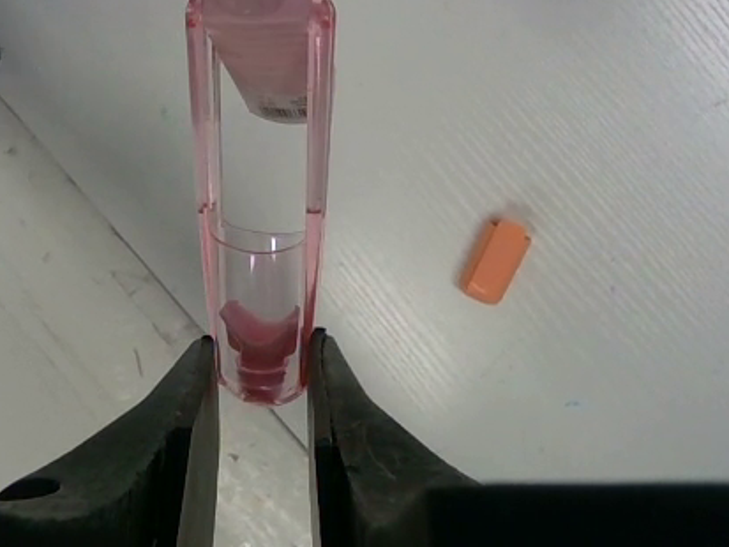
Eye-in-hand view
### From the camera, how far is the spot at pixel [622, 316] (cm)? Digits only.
36.7

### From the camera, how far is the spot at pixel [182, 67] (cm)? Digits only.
37.6

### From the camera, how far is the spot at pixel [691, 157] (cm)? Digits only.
34.0

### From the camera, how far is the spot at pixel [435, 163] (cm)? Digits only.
36.4

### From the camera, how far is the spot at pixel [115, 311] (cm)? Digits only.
42.7

